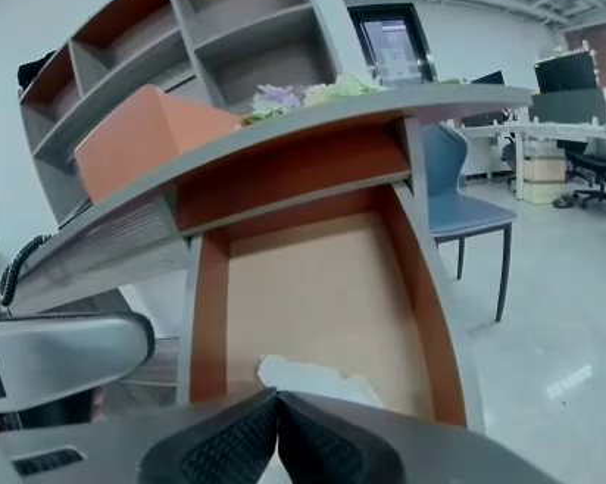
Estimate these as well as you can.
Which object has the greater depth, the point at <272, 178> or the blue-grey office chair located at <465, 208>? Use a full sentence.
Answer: Depth comparison of the point at <272, 178> and the blue-grey office chair located at <465, 208>: the farther is the blue-grey office chair located at <465, 208>.
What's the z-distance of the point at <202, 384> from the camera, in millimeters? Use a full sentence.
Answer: From the lens, the point at <202, 384> is about 138mm away.
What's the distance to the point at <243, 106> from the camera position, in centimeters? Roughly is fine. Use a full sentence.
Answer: In camera coordinates, the point at <243, 106> has a depth of 51cm.
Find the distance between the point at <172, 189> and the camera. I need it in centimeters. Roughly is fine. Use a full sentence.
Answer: Along the camera's viewing axis, the point at <172, 189> is 19cm out.
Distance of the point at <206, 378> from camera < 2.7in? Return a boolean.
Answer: False
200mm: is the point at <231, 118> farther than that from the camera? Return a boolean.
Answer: True
